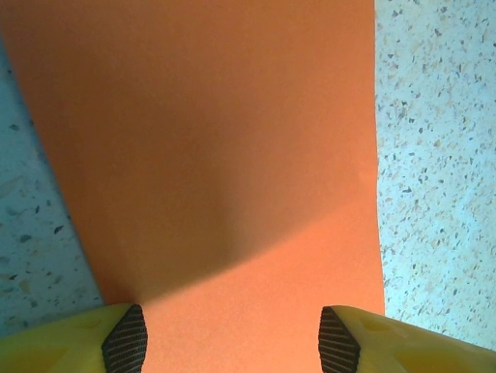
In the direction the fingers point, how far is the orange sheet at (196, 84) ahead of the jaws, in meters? 0.020 m
